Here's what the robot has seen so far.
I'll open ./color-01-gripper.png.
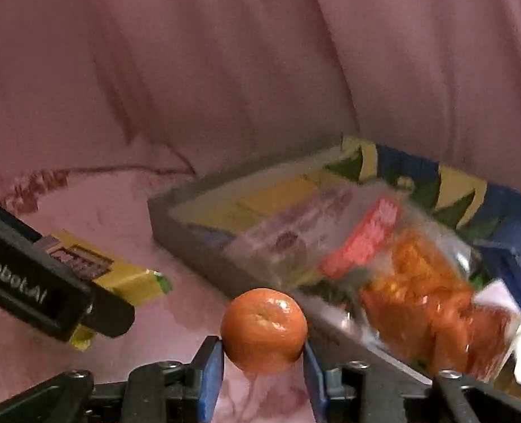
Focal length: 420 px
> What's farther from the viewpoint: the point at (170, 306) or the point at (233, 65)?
The point at (233, 65)
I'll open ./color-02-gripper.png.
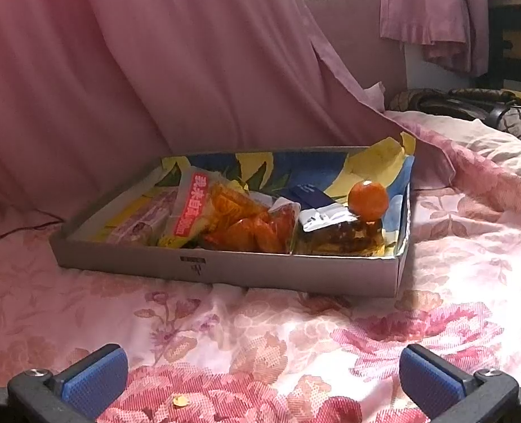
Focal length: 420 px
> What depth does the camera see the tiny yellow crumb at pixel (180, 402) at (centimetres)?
Around 23.8 centimetres
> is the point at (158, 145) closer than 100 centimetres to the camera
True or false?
True
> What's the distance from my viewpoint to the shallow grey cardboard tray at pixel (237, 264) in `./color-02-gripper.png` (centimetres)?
Around 33.6 centimetres
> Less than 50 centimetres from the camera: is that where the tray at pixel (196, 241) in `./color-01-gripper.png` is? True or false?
True
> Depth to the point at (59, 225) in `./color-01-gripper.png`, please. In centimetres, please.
Around 34.1 centimetres
